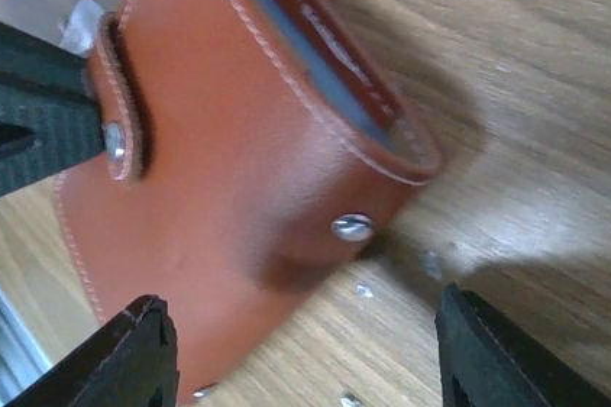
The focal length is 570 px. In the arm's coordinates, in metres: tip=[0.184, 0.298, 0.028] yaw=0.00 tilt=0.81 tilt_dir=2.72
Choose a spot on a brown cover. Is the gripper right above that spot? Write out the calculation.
Brown cover: at (223, 197)
Going straight down, the gripper lands at: (375, 290)
Error right in the picture ~ -0.023 m
Error up in the picture ~ 0.018 m
Picture right, in the arm's axes = (cos(yaw), sin(yaw)) = (cos(0.00), sin(0.00)) = (1.000, 0.000)
Picture up, in the arm's axes = (-sin(yaw), cos(yaw)) = (0.000, 1.000)
Move = error right * picture right + error up * picture up = -0.023 * (1.000, 0.000) + 0.018 * (0.000, 1.000) = (-0.023, 0.018) m
New position = tip + move = (0.184, 0.298) + (-0.023, 0.018) = (0.161, 0.316) m
Distance to move = sqrt((-0.023)**2 + 0.018**2) = 0.029 m
Lined up (within 0.02 m)? 0.029 >= 0.02, so no
